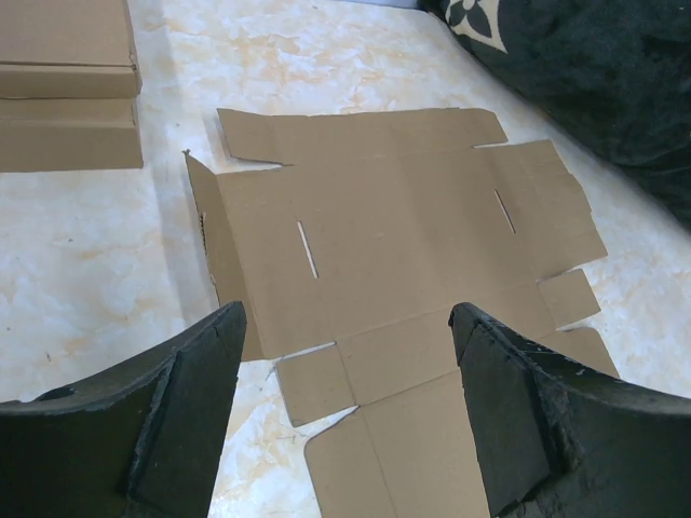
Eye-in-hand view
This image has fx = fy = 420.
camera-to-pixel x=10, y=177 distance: 33 centimetres
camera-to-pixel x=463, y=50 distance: 59 centimetres
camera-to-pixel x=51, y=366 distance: 30 centimetres
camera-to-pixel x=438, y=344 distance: 41 centimetres
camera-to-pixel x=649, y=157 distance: 53 centimetres
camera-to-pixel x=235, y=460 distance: 32 centimetres
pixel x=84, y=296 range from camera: 32 centimetres
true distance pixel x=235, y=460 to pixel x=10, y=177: 29 centimetres
